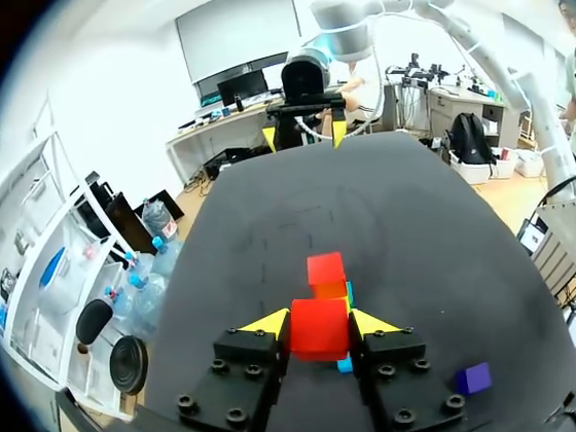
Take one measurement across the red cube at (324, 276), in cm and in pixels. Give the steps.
Actual span: about 3.1 cm
Endpoints: (307, 279), (344, 273)
Span in pixels = sqrt((344 - 307)^2 + (279 - 273)^2) = 37 px
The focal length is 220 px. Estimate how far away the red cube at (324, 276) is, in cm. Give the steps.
Distance from the camera = focal length * actual span / span in pixels = 220 * 3.1 / 37 = 18.4 cm
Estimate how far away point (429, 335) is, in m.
0.22
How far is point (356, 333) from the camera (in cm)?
8.8
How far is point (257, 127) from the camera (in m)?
2.84
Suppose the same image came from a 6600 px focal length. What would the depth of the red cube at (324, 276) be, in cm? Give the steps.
Distance from the camera = focal length * actual span / span in pixels = 6600 * 3.1 / 37 = 553.0 cm
